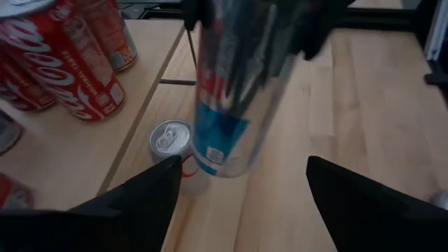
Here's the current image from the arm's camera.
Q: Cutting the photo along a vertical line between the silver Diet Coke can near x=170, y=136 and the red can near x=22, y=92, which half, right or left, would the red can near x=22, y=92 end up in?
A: left
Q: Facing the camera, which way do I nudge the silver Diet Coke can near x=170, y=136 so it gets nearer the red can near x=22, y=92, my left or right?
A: right
